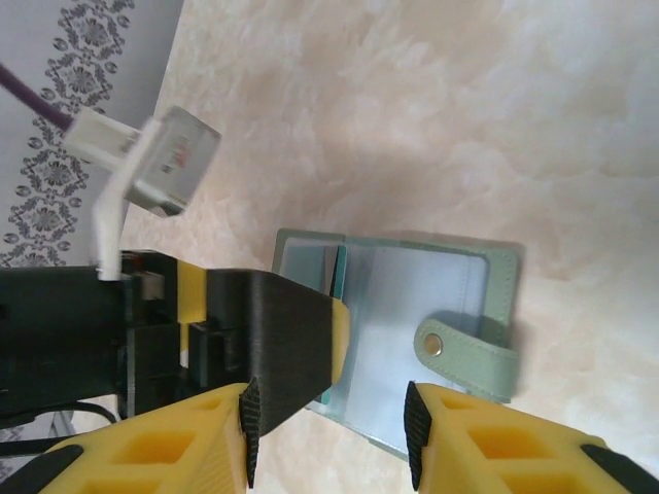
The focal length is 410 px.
estimated 3D distance, the surface at x=238, y=126 to the surface at x=396, y=280 - 22.0 cm.
nearer to lens (the surface at x=431, y=20 / the surface at x=289, y=191) - The surface at x=431, y=20.
the surface at x=469, y=410 camera distance - 7.5 cm.
the surface at x=238, y=126 rearward offset from the surface at x=635, y=455 - 21.4 cm.
